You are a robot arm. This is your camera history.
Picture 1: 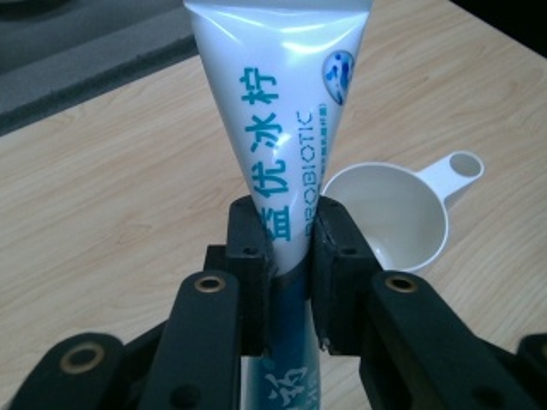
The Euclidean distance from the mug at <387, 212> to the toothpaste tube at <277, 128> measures 21.2 centimetres.
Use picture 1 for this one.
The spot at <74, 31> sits 140.7 centimetres from the camera.
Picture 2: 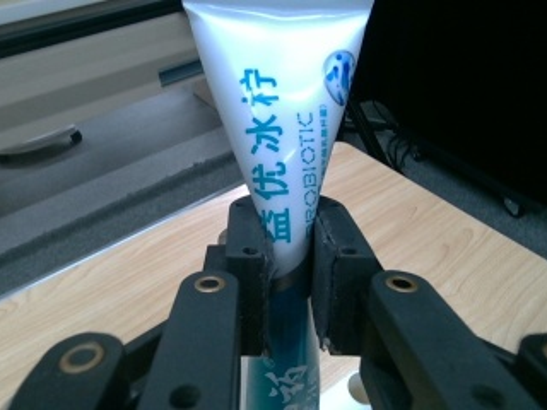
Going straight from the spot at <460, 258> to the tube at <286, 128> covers 40.7 centimetres.
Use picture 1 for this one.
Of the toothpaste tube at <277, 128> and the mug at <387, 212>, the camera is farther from the mug.
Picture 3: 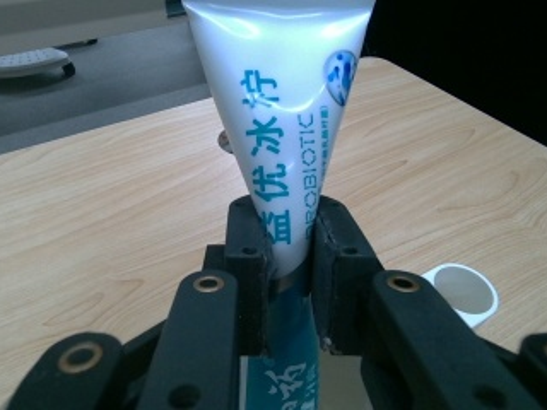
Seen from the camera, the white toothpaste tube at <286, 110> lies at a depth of 7.8 centimetres.
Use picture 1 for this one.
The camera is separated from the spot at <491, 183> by 35.9 centimetres.
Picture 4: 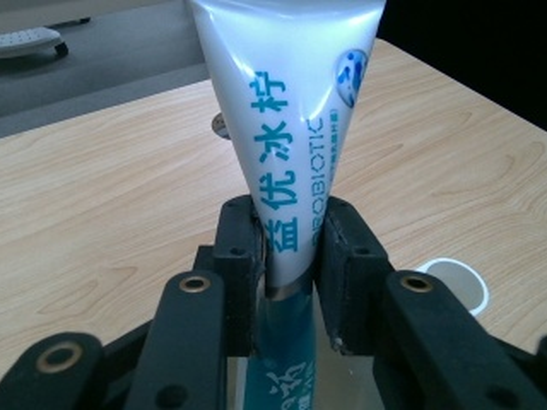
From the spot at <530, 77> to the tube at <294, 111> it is 129.3 centimetres.
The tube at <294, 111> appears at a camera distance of 7.7 centimetres.
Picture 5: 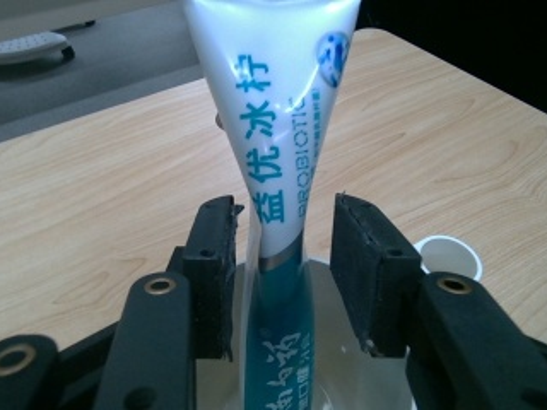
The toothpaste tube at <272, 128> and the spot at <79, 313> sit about 20.4 centimetres from each other.
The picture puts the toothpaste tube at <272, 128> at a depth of 7.0 centimetres.
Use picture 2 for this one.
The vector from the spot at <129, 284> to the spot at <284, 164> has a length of 37.8 centimetres.
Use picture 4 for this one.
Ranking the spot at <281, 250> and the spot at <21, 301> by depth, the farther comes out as the spot at <21, 301>.
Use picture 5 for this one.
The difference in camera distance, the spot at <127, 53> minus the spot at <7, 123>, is 34.5 centimetres.
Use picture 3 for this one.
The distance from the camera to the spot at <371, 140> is 36.1 centimetres.
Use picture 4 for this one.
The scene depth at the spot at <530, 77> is 109.6 centimetres.
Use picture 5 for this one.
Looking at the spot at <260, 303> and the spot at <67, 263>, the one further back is the spot at <67, 263>.
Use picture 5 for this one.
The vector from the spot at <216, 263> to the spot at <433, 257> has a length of 9.7 centimetres.
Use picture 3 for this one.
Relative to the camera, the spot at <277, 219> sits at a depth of 8.8 centimetres.
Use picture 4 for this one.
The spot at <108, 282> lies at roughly 22.6 centimetres from the camera.
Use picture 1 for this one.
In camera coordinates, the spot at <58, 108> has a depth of 121.6 centimetres.
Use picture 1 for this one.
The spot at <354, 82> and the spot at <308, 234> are 37.4 centimetres apart.
